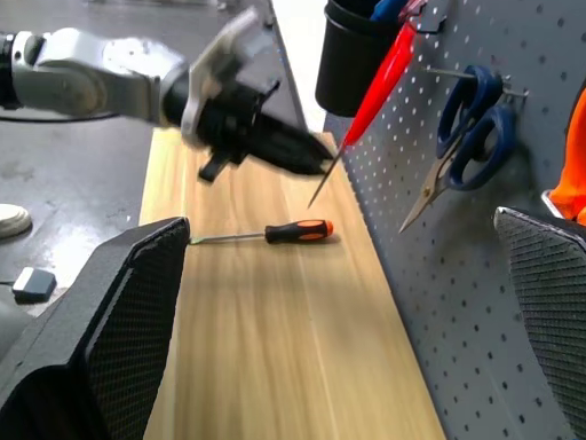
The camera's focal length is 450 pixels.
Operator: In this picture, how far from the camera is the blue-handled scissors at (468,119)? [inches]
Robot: 11.9 inches.
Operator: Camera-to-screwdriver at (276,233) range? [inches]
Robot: The screwdriver at (276,233) sits about 21.7 inches away.
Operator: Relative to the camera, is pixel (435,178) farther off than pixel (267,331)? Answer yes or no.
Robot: No
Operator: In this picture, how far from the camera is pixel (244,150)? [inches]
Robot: Maybe 15.4 inches.
